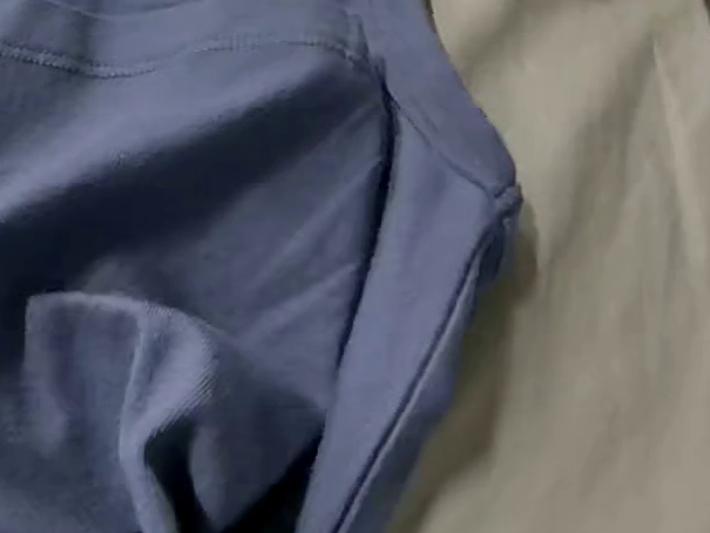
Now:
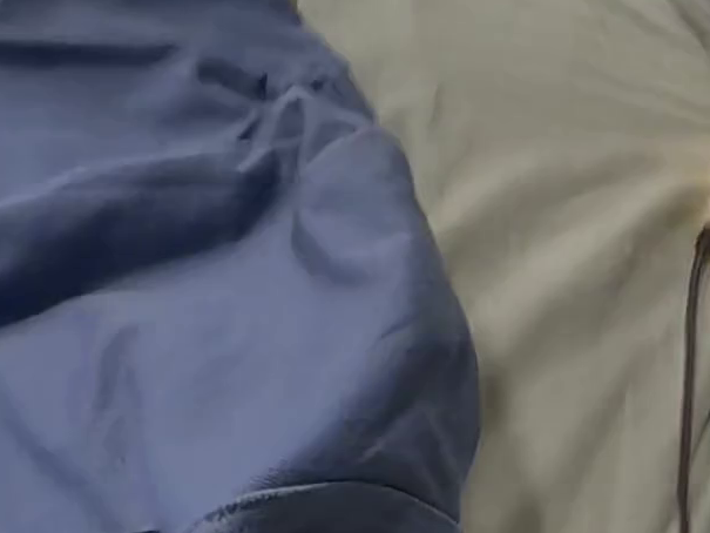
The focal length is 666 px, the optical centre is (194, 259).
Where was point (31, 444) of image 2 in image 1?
out of view
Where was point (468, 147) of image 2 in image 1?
out of view
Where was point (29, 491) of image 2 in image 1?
out of view
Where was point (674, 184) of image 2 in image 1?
out of view
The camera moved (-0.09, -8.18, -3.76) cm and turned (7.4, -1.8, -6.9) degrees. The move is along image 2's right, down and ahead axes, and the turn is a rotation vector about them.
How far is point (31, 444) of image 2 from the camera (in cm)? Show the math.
Match in image 1: out of view, so can't triangulate
Depth by eye: about 18.8 cm
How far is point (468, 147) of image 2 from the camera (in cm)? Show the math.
Match in image 1: out of view, so can't triangulate
Depth by eye: about 29.0 cm
